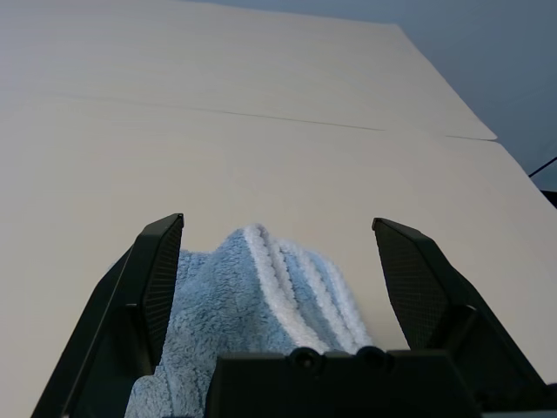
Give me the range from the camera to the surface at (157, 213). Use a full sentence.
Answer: The z-distance from the camera to the surface at (157, 213) is 271 mm.
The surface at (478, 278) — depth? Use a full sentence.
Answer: The depth at the surface at (478, 278) is 258 mm.
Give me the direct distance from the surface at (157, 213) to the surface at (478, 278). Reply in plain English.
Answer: Straight-line distance, the surface at (157, 213) to the surface at (478, 278): 253 mm.
